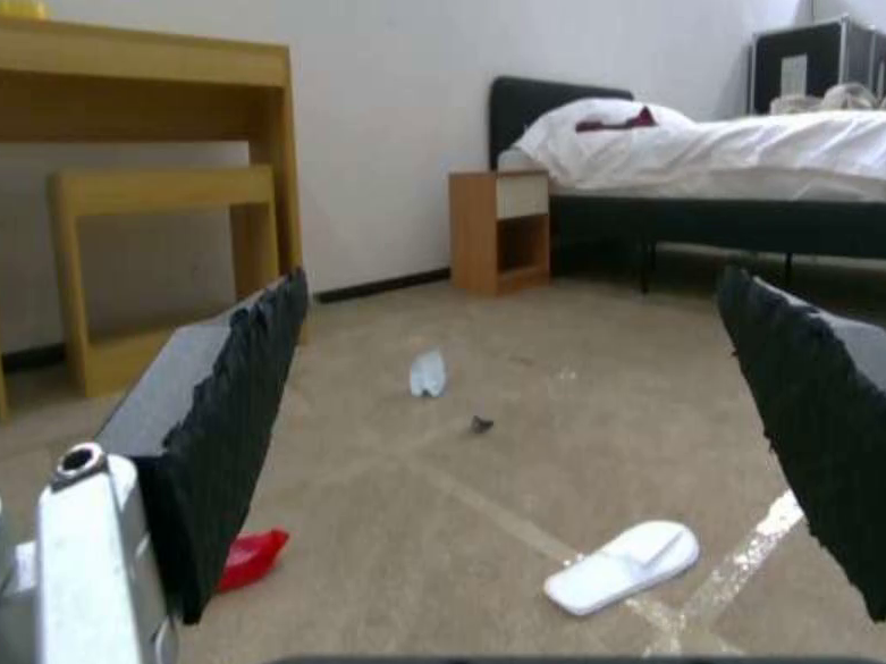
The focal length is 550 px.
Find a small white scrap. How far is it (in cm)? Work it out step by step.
Pixel: (649, 554)
Endpoints: (610, 542), (633, 594)
Size in pixels = √((633 − 610)² + (594 − 542)²) = 57 px
Real size ≈ 8.4 cm
Depth = focal length × real size / size in pixels = 550 × 8.4 / 57 = 81.1 cm
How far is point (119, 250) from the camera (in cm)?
195.6
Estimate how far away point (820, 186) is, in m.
1.91
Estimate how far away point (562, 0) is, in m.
3.43
